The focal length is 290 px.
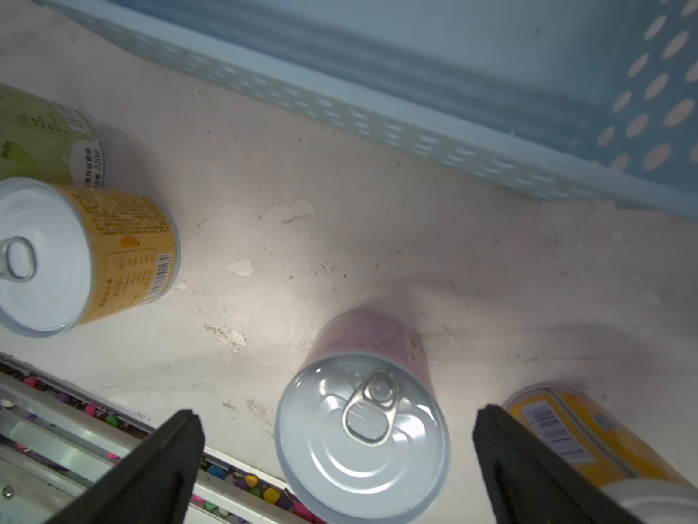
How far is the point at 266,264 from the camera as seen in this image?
18.7 centimetres

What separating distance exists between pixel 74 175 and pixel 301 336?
0.556 ft

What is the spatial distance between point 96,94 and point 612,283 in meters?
0.334

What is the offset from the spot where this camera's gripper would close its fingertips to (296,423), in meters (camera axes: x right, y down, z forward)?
(-0.020, 0.018, 0.034)

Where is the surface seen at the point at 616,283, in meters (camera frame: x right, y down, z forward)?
(0.144, 0.011, 0.167)

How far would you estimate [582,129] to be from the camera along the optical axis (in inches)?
6.15

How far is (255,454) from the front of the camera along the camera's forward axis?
0.204m

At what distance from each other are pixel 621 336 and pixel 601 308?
0.018 metres

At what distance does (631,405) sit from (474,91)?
0.184 m

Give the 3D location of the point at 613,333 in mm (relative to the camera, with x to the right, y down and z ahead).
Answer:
(145, 36, 170)

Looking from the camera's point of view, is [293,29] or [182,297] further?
[182,297]

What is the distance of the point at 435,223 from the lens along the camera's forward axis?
17.3 cm

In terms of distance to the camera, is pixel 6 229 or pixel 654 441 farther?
pixel 654 441

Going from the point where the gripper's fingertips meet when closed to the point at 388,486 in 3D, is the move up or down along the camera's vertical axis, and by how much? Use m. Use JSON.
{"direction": "down", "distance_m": 0.041}

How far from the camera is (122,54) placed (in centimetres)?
18.2

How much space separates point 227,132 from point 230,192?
0.114ft

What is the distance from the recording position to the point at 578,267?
6.60 inches

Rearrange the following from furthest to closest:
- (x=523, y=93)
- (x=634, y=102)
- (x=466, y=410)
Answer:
(x=466, y=410) > (x=523, y=93) > (x=634, y=102)

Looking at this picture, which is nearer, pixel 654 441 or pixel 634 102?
pixel 634 102

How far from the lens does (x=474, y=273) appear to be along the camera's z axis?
0.174 metres

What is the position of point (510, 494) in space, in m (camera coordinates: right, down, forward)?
(0.043, 0.059, 0.083)

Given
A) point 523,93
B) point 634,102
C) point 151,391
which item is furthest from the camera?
point 151,391

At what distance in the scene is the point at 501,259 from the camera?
17.1 cm

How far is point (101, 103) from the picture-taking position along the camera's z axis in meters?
0.187

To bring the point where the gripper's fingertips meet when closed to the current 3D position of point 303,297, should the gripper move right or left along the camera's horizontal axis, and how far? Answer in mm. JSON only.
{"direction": "left", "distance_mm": 26}

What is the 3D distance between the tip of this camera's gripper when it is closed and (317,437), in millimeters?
43

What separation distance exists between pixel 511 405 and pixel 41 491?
14.23 inches
